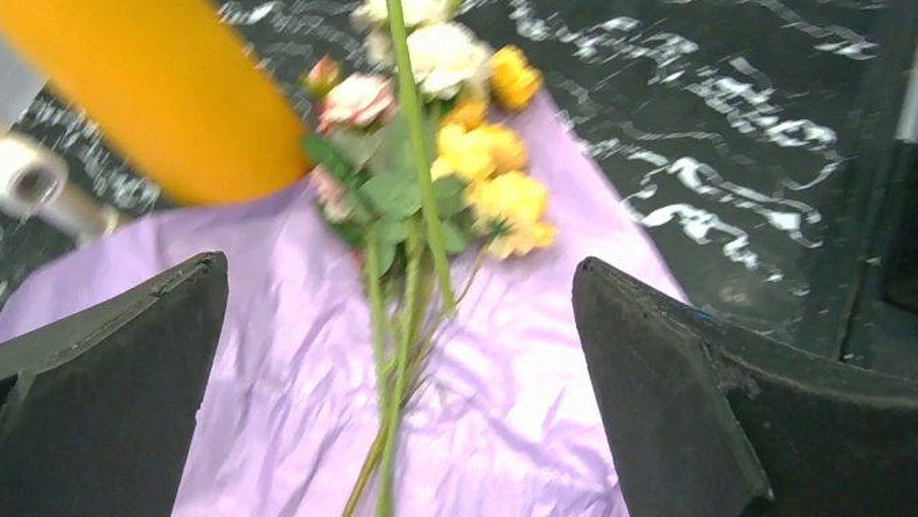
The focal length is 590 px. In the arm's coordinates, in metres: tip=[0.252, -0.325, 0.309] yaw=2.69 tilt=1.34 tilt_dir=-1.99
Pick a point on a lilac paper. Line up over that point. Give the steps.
Lilac paper: at (503, 456)
Spot straight below the gripper: (464, 405)
Gap right in the picture ≈ 0.025 m
Gap up in the picture ≈ -0.032 m
Picture right, in the arm's axes = (cos(yaw), sin(yaw)) = (cos(2.69), sin(2.69)) = (-0.900, 0.436)
Picture up, in the arm's axes = (-sin(yaw), cos(yaw)) = (-0.436, -0.900)
Move = gap right × picture right + gap up × picture up = 0.025 × (-0.900, 0.436) + (-0.032) × (-0.436, -0.900) = (-0.009, 0.040) m
Goal = tip + move = (0.252, -0.325) + (-0.009, 0.040) = (0.243, -0.285) m
Length of the move = √((-0.009)² + 0.040²) = 0.041 m
Already lined up (within 0.02 m)? 0.041 ≥ 0.02, so no
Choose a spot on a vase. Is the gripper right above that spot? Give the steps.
Vase: at (92, 0)
Spot straight below the gripper: (464, 405)
Gap right in the picture ≈ -0.155 m
Gap up in the picture ≈ 0.156 m
Picture right, in the arm's axes = (cos(yaw), sin(yaw)) = (cos(2.69), sin(2.69)) = (-0.900, 0.436)
Picture up, in the arm's axes = (-sin(yaw), cos(yaw)) = (-0.436, -0.900)
Move = gap right × picture right + gap up × picture up = -0.155 × (-0.900, 0.436) + 0.156 × (-0.436, -0.900) = (0.071, -0.208) m
Goal = tip + move = (0.252, -0.325) + (0.071, -0.208) = (0.323, -0.533) m
Length of the move = √(0.071² + (-0.208)²) = 0.220 m
Lined up (within 0.02 m)? 0.220 ≥ 0.02, so no
